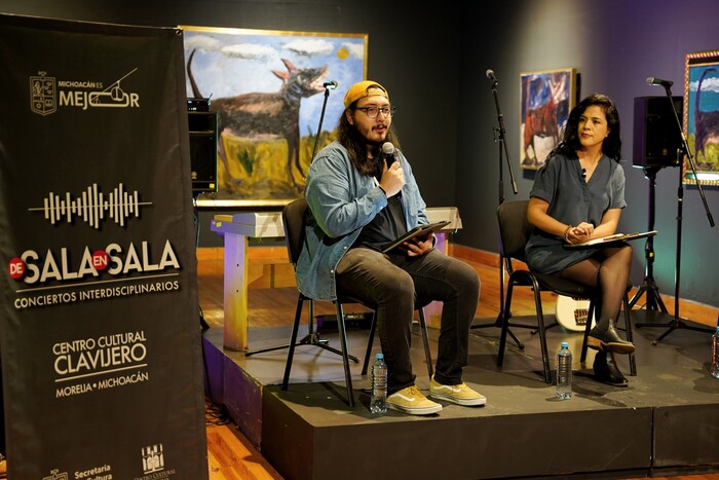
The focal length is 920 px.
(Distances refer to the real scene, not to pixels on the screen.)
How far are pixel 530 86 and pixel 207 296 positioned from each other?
3.45 meters

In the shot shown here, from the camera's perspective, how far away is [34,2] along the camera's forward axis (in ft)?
25.9

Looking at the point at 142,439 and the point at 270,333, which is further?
the point at 270,333

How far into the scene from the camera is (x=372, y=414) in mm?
3387

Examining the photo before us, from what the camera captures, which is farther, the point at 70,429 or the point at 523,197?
the point at 523,197

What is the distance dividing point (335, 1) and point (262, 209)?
2120 millimetres

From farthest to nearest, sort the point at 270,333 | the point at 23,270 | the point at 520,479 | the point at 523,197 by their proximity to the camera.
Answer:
the point at 523,197 → the point at 270,333 → the point at 520,479 → the point at 23,270

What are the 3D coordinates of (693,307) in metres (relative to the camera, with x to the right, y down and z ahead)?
(2.27, 0.46, 6.27)

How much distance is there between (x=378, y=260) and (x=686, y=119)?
142 inches

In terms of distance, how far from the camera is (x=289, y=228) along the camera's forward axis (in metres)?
3.71

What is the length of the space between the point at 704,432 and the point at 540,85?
16.0 ft

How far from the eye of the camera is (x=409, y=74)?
9289 mm

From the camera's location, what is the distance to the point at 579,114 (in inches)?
169

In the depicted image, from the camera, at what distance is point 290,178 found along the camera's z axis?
29.2ft

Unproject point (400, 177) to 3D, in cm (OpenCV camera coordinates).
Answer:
(16, -24, 359)

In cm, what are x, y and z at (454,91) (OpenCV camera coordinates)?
(98, -153, 954)

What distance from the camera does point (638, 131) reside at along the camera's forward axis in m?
5.75

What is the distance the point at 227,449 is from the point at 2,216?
6.20 ft

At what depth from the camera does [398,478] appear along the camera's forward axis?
131 inches

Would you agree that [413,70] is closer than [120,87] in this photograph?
No

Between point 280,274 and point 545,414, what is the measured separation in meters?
1.97

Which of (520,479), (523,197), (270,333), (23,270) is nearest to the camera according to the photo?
(23,270)

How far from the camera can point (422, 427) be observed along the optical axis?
334 centimetres
